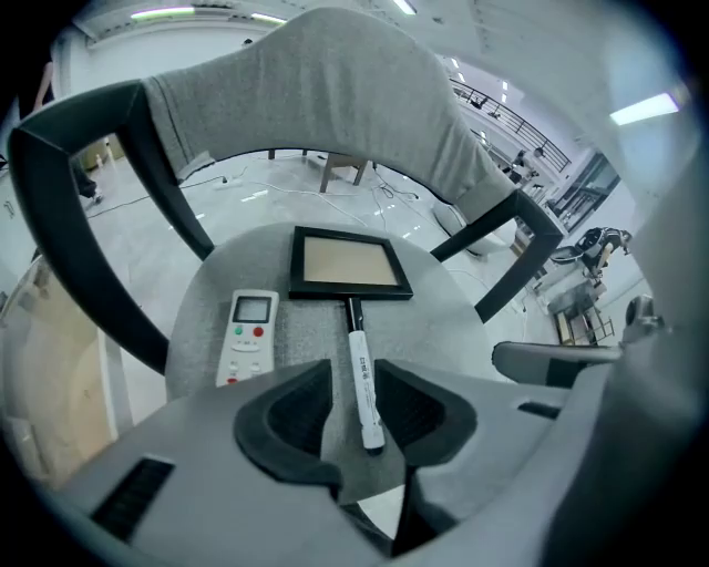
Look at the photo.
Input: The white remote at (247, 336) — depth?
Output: About 0.117 metres.
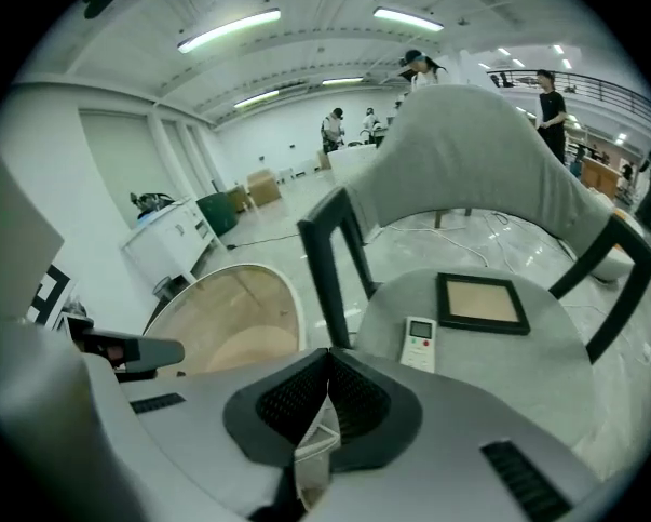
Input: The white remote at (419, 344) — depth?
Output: About 0.177 metres.
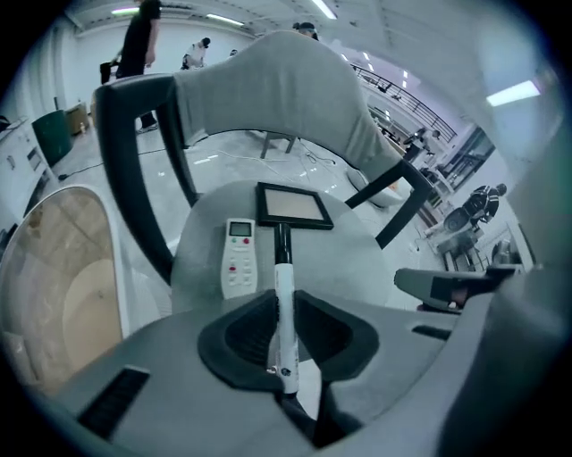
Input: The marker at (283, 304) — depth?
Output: About 0.101 metres.
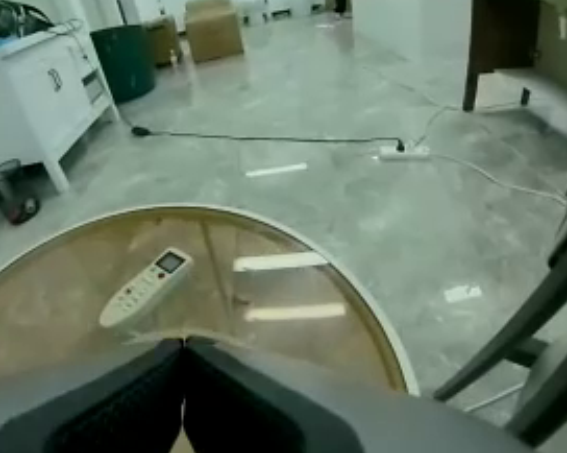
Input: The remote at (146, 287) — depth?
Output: About 0.333 metres.
